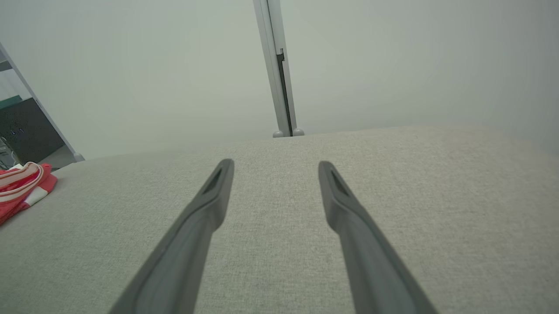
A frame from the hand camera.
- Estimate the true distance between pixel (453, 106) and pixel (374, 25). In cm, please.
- 32.8cm.
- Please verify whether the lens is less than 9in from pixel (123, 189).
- No.
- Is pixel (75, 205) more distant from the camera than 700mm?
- No.
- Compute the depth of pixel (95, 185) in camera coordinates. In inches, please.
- 15.9in.
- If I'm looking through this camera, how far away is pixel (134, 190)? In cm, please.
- 35.6cm.
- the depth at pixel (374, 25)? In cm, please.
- 53.9cm.
